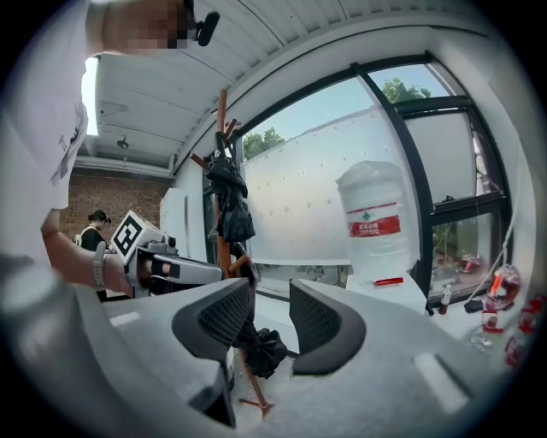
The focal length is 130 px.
Looking at this photo, what's the depth of the surface at column 306, row 230?
Answer: 111.5 cm
How much farther away does the surface at column 300, row 188 sit than the surface at column 235, row 300?
Answer: 107.1 cm
Which one is less deep in the scene, the surface at column 304, row 109 or the surface at column 336, row 103?
Answer: the surface at column 336, row 103
Looking at this photo, what's the depth of the surface at column 308, row 187?
Answer: 110.7 cm
If I'm looking through this camera, how far away is the surface at column 209, row 193?
Answer: 214.5 cm
How far is the surface at column 209, row 193 located from the surface at column 300, row 188?
Answer: 169.0 cm
